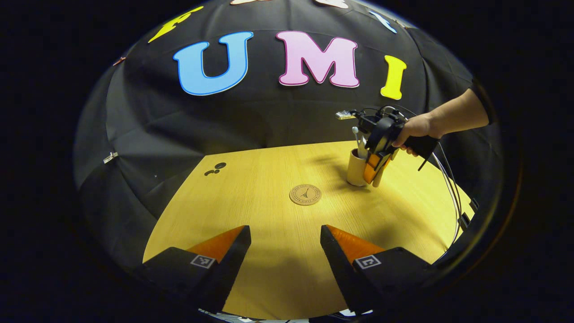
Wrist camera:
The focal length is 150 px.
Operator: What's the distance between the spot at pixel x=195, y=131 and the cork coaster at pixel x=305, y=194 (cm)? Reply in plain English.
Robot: That's roughly 55.7 centimetres.
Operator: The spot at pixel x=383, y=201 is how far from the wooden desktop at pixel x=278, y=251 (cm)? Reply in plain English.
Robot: ~31.3 centimetres
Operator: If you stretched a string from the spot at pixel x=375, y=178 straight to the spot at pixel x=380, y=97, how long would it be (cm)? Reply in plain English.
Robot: Somewhere around 52.5 centimetres.
